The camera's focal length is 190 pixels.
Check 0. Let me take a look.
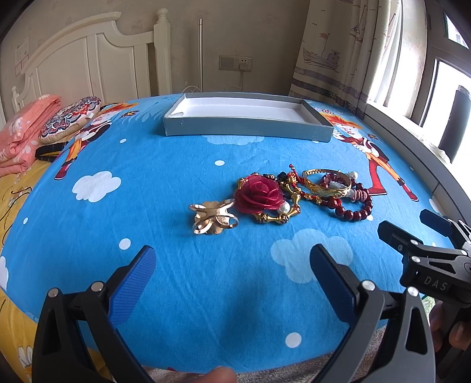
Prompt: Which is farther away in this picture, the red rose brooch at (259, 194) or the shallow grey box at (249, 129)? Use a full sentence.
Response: In this photo, of the red rose brooch at (259, 194) and the shallow grey box at (249, 129), the more distant one is the shallow grey box.

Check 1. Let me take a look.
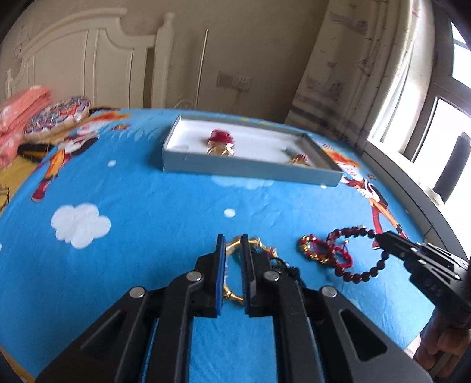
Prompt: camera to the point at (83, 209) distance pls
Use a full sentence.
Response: The point at (83, 209) lies at roughly 16.2 centimetres from the camera.

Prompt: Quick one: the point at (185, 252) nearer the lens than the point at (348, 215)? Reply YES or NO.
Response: YES

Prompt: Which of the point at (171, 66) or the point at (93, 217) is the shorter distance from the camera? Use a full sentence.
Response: Measured from the camera, the closer of the point at (171, 66) and the point at (93, 217) is the point at (93, 217).

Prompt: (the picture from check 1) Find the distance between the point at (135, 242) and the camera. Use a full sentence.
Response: The point at (135, 242) lies at roughly 15.3 centimetres from the camera.

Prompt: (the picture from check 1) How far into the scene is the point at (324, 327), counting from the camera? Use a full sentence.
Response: Seen from the camera, the point at (324, 327) lies at a depth of 5.1 centimetres.

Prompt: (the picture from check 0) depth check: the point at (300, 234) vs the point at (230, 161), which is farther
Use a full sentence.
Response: Between the point at (300, 234) and the point at (230, 161), the object deeper in the scene is the point at (230, 161).

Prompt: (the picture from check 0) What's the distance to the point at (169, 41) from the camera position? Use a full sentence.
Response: Looking through the camera, the point at (169, 41) is about 69.0 centimetres away.

